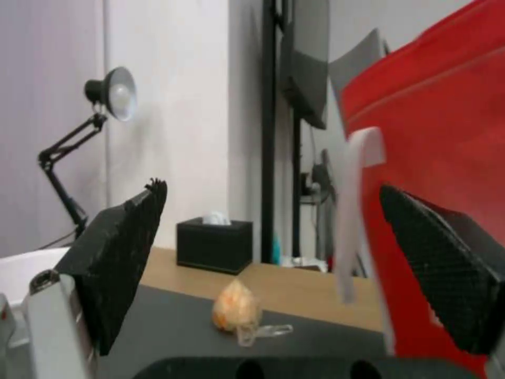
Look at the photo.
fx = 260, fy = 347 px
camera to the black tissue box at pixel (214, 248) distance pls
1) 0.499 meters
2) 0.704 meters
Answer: 2)
